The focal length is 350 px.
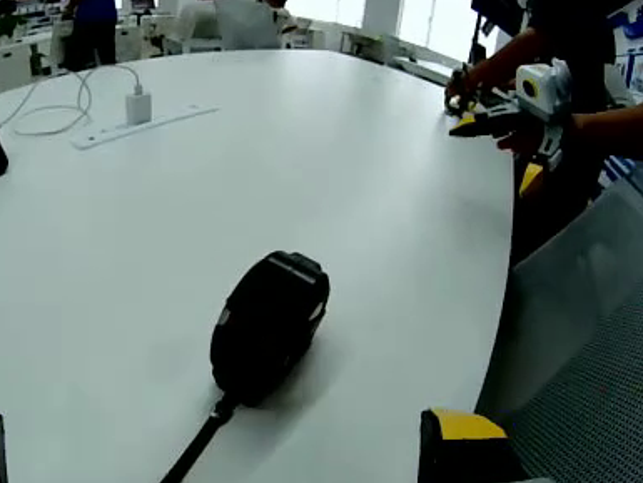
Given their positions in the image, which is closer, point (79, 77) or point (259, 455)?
point (259, 455)

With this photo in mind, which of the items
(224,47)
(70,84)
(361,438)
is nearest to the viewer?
(361,438)

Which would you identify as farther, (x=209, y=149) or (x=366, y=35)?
(x=366, y=35)

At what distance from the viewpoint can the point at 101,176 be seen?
38.4cm

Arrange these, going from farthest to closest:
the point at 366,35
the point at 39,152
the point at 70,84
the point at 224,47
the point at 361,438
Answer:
1. the point at 366,35
2. the point at 224,47
3. the point at 70,84
4. the point at 39,152
5. the point at 361,438

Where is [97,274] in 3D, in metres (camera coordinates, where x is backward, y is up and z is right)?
(-0.263, -0.030, -0.192)

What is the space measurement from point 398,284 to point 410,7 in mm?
5507

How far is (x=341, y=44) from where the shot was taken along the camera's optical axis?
4768 millimetres

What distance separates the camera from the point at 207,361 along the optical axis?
0.765ft

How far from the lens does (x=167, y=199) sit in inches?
14.68

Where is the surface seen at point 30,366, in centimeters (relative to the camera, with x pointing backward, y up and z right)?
(-17.8, -9.3, -20.0)

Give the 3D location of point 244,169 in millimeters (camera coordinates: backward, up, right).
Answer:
(-468, 98, -102)

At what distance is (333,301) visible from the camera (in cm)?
31.1

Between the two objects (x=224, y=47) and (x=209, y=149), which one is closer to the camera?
(x=209, y=149)

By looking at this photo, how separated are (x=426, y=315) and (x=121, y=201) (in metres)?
0.346

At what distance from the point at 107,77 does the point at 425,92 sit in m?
1.182

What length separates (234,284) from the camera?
298mm

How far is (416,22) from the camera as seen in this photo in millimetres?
4452

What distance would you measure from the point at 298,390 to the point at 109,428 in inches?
5.14

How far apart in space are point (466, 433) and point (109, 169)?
1.555ft

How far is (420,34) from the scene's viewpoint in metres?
4.516

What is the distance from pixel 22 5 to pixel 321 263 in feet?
21.267

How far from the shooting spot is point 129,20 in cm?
273.7
